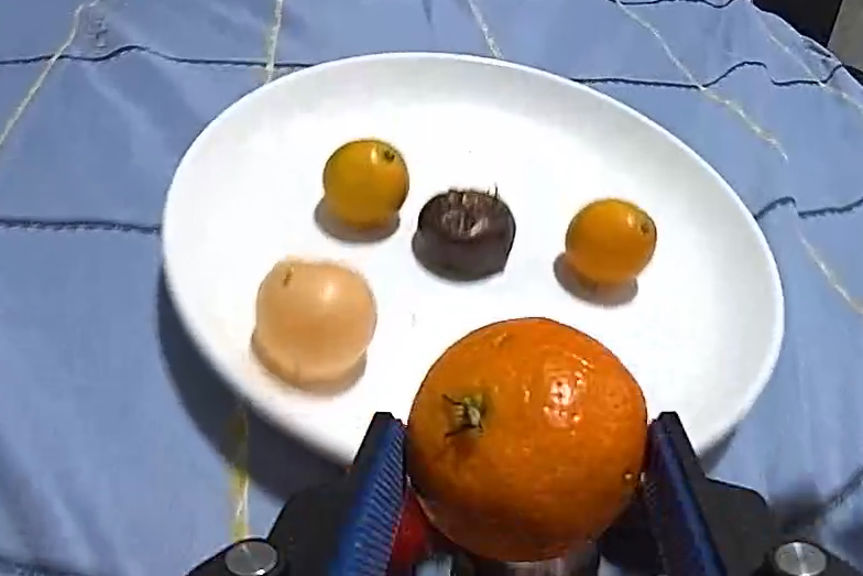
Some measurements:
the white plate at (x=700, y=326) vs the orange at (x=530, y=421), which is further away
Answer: the white plate
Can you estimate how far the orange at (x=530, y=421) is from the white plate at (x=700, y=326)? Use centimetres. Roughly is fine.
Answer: around 19 centimetres
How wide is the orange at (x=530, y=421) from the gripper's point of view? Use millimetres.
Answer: around 42 millimetres
